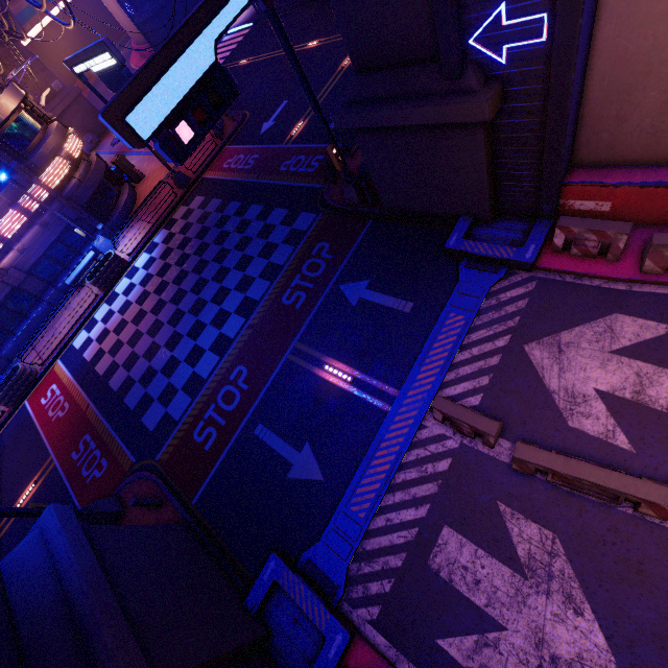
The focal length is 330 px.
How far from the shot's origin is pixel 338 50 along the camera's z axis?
20.9 m

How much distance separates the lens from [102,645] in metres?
5.11

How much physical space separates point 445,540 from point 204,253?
1576 centimetres

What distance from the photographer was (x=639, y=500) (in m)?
5.92

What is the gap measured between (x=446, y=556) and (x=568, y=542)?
237 centimetres

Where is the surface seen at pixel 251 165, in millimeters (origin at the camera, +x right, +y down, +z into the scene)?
(-4728, -9605, 19031)

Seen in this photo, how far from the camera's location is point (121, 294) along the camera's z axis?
18.7 metres

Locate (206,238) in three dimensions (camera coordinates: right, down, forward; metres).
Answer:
(-6.70, -5.00, 17.50)

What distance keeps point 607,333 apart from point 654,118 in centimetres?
451

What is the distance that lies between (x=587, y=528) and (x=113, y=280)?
75.9ft

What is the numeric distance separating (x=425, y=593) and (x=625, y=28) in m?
11.5

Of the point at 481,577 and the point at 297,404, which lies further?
the point at 297,404

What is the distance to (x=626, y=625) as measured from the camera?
5.70 metres

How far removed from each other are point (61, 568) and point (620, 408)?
11.4 metres

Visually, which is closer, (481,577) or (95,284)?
(481,577)

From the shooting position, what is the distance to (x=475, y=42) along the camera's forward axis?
265 inches

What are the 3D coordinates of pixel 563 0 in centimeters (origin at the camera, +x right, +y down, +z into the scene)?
(371, -540, 541)

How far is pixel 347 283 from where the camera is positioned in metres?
11.9

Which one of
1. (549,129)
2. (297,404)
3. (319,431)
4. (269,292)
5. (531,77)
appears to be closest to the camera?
(531,77)

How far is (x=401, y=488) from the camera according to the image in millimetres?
8148

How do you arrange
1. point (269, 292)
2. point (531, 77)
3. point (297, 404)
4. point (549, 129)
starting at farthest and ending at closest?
1. point (269, 292)
2. point (297, 404)
3. point (549, 129)
4. point (531, 77)

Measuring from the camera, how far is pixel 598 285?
831 centimetres

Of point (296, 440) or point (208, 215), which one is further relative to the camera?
point (208, 215)
